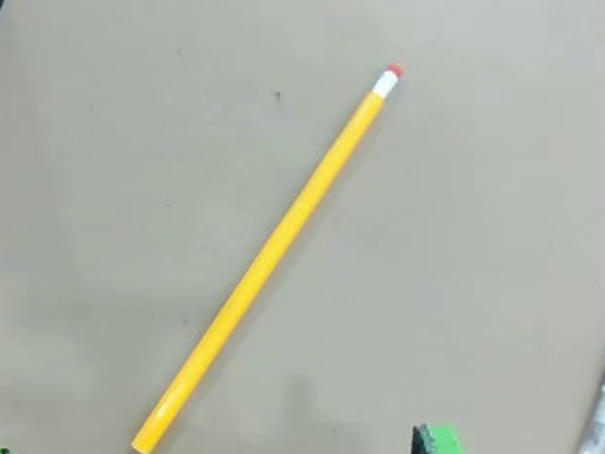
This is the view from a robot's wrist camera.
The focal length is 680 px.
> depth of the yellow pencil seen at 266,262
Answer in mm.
The yellow pencil seen at 266,262 sits about 249 mm away.
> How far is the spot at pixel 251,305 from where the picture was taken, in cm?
24.9 cm or so.
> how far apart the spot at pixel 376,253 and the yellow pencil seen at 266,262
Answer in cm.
It comes to 4.6 cm.
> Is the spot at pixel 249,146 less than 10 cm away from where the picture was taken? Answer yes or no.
No.
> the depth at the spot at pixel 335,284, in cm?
It's 26.0 cm away.
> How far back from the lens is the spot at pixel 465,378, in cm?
About 26.8 cm.
